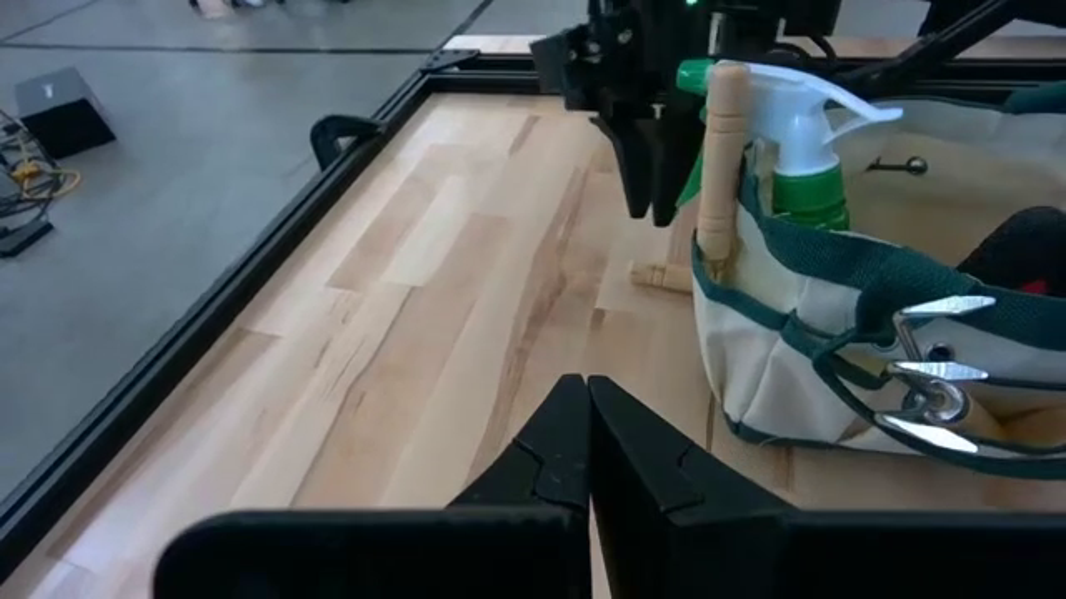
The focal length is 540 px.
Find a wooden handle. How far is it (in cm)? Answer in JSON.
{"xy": [730, 77], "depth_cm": 21.4}
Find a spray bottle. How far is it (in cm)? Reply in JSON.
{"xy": [790, 92], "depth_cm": 21.7}
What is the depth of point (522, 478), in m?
0.07
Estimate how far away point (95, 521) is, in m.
0.32
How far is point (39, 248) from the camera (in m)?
2.12
